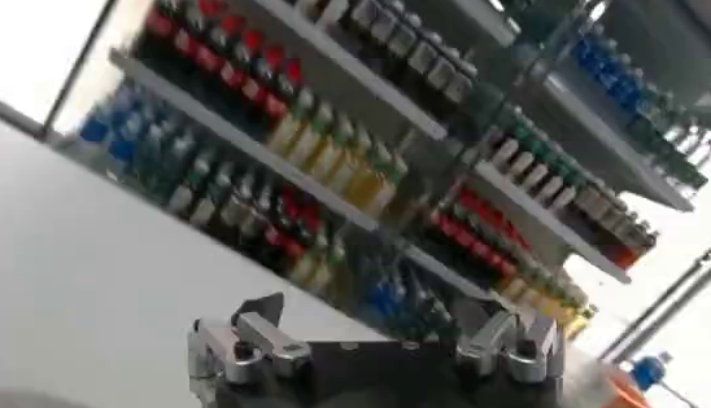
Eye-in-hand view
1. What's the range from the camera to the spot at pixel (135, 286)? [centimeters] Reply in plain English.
Depth: 38.0 centimetres.
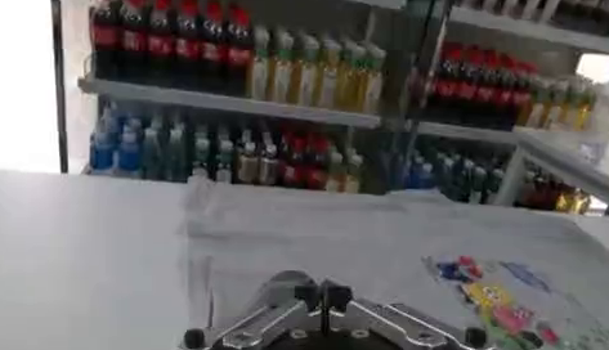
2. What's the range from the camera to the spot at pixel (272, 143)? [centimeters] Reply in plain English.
Depth: 138.3 centimetres.
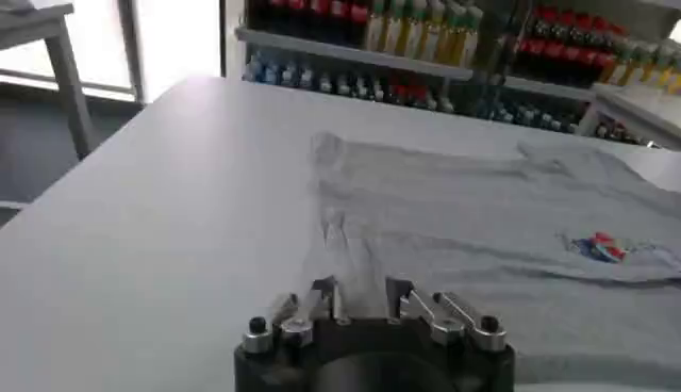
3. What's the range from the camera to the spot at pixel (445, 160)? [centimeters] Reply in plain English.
Depth: 49.0 centimetres.
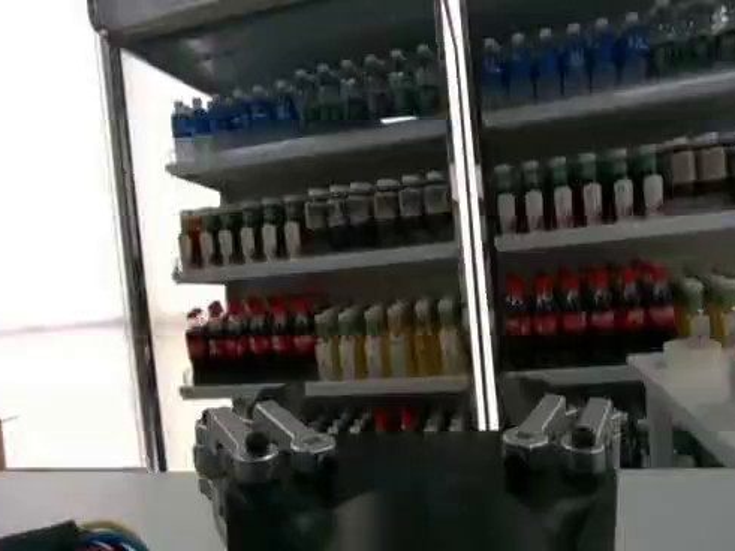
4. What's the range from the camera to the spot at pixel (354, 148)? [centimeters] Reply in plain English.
Depth: 145.5 centimetres.
